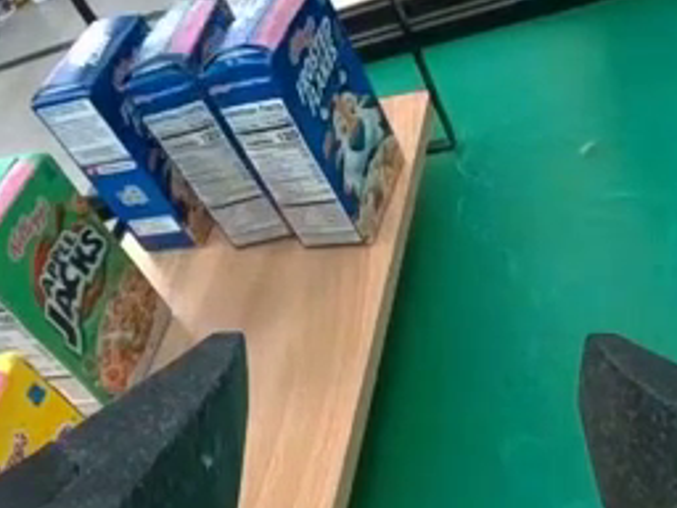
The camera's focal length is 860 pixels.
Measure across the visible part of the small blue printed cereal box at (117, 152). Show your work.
True size ~ 12.8 cm
Opposite edges: (79, 36), (149, 247)
Size in pixels = sqrt((149 - 79)**2 + (247 - 36)**2) = 222 px
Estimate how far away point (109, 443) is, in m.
0.07
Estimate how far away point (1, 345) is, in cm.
39.8
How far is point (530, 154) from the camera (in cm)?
52.3
